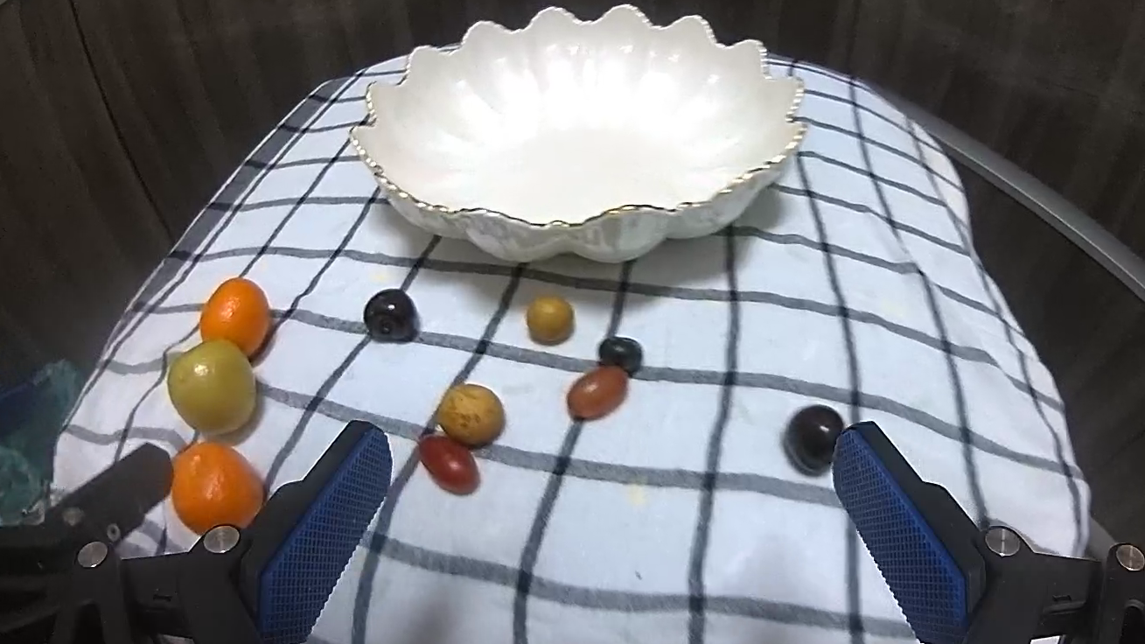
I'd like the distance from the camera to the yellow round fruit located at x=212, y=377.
I'd estimate 19.4 cm.
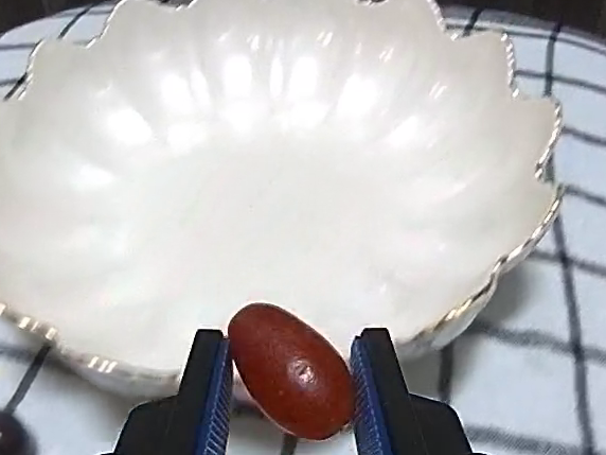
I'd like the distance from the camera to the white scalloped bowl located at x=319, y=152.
I'd estimate 36.9 cm.
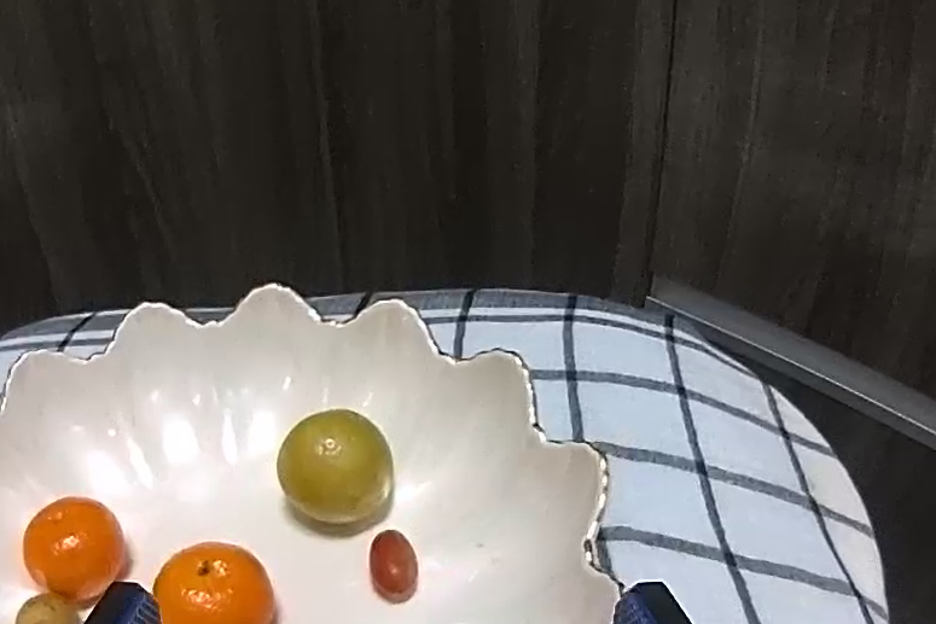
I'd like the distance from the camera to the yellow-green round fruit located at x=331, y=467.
I'd estimate 29.6 cm.
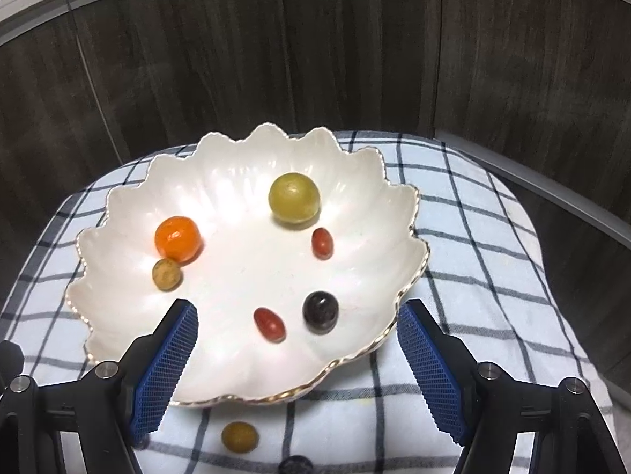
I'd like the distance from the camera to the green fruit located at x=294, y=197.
I'd estimate 29.3 cm.
